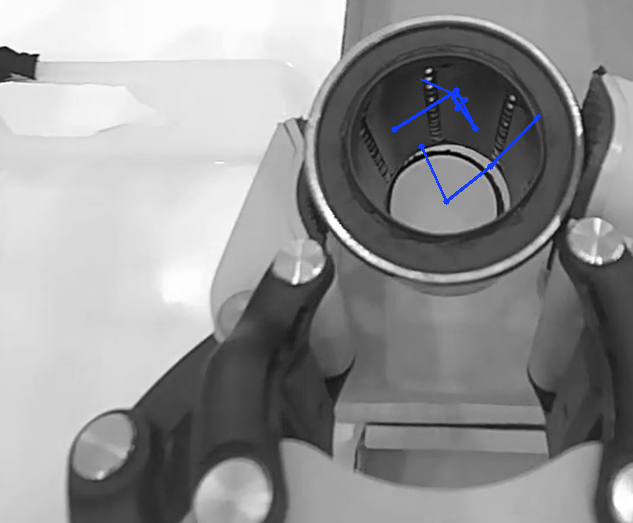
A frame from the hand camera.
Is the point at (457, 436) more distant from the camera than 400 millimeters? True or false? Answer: False.
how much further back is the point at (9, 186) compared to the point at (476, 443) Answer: 119 millimeters.
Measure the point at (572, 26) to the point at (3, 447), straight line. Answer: 398 millimeters.
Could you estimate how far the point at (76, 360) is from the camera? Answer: 337 millimeters.
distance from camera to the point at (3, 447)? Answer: 333 millimeters.
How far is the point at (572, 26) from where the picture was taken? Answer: 334 millimeters.
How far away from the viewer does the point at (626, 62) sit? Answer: 326 millimeters.
